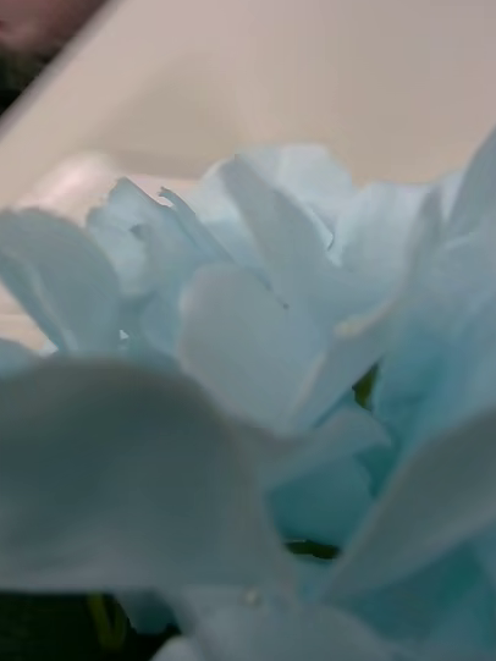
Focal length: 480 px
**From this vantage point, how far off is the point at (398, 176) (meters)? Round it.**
0.28 m

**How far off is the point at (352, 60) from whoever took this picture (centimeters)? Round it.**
29 cm

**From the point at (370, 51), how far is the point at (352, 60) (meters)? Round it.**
0.01 m

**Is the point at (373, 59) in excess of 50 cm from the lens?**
No

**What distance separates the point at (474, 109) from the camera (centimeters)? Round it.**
27 cm

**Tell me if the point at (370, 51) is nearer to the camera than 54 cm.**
Yes

